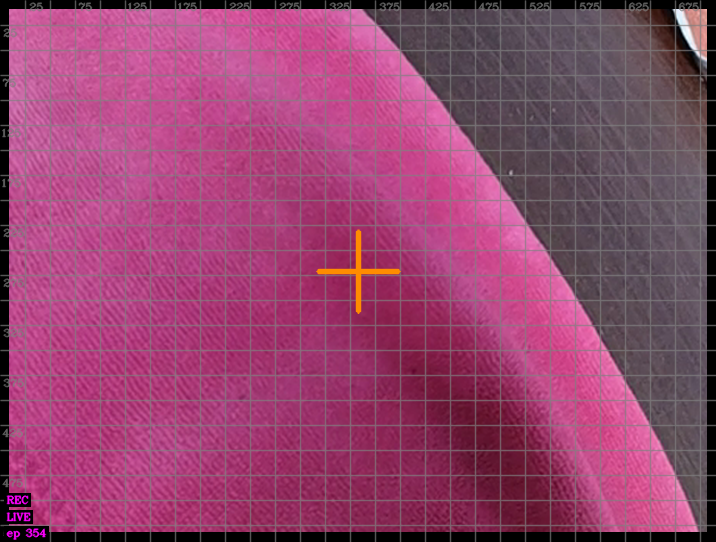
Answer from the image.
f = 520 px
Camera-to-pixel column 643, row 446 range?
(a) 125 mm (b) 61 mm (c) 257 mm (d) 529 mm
a
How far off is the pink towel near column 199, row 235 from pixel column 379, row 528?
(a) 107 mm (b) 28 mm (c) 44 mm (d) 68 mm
d
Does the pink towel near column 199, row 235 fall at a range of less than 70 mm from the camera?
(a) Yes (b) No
b
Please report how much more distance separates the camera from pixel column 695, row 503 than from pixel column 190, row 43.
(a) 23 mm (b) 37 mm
b
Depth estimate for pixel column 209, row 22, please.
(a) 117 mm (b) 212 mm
a
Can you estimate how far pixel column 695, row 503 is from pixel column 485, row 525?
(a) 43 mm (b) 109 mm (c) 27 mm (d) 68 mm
b
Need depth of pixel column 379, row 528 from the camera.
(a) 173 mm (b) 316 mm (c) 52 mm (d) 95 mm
d
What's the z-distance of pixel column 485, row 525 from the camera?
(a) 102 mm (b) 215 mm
a
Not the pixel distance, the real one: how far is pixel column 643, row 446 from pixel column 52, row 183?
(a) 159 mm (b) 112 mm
a
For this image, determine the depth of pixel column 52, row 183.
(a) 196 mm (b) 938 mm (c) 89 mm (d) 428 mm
c
